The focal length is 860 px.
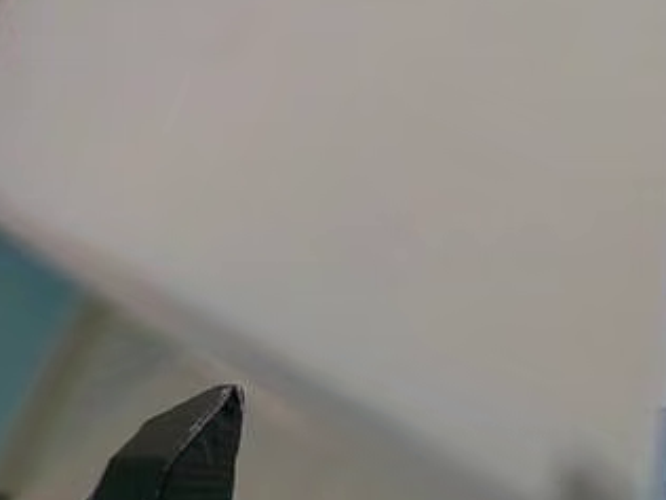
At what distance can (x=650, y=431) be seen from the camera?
0.456ft

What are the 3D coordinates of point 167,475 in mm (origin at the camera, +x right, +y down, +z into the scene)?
(-16, 22, 85)

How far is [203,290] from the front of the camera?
310 millimetres

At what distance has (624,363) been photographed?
14.9cm

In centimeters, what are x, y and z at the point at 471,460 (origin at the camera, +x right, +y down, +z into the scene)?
(2.9, 4.4, 17.7)

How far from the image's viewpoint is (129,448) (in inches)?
3.56

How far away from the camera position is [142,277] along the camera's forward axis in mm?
361

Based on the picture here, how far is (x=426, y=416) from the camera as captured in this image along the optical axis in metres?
0.19

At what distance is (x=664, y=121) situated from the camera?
0.542ft

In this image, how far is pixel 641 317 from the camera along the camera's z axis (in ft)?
0.49

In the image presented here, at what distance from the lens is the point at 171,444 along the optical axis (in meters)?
0.09
